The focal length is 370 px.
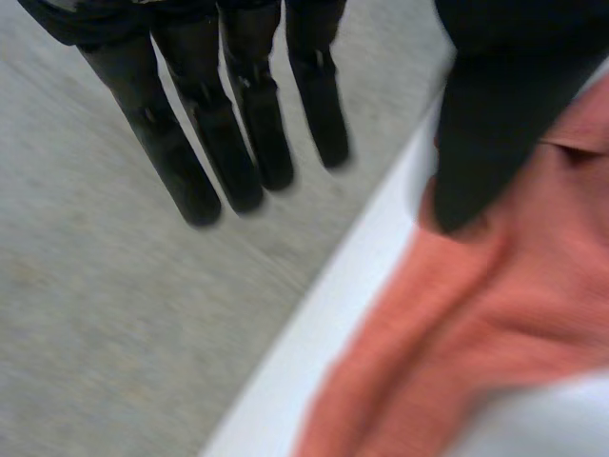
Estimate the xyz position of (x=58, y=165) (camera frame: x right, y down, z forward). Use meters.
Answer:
(-0.405, -0.109, 0.607)

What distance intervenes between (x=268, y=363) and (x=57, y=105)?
0.567 meters

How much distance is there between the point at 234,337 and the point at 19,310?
0.336m

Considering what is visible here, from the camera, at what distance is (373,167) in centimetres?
82.7

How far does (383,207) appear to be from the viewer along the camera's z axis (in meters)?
0.719

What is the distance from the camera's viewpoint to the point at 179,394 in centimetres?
63.4

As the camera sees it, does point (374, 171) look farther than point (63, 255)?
Yes

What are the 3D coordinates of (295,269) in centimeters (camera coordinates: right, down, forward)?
(-2.0, 7.5, 73.5)

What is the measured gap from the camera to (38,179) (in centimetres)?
59.5

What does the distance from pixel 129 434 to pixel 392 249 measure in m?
0.514

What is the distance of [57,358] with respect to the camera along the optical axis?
0.577 meters

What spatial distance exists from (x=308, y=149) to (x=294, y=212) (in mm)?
137

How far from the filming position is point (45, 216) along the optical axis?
23.32 inches

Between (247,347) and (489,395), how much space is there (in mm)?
486

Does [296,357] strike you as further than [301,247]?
No

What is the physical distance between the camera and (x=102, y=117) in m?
0.639

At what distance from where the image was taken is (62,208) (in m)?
0.602

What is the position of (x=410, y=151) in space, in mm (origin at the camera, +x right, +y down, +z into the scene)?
(229, -174, 813)

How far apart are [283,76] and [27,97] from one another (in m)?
0.452

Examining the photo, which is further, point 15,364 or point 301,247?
point 301,247

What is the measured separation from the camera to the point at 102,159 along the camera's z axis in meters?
0.631
